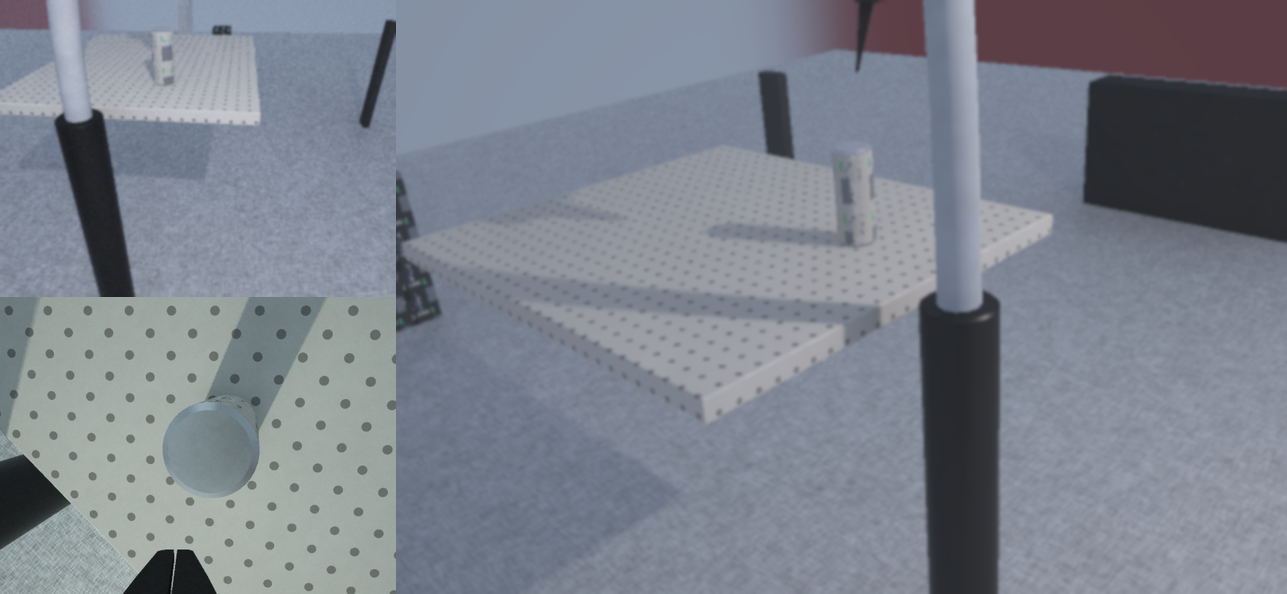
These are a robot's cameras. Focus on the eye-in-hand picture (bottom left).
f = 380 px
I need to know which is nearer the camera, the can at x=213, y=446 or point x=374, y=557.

The can at x=213, y=446.

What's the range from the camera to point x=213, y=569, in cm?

35.7 centimeters.

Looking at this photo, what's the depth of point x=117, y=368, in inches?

13.4 inches.

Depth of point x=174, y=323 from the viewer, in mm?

326 millimeters.

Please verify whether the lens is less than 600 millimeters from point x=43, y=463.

Yes.

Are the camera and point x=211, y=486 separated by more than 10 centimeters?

Yes.

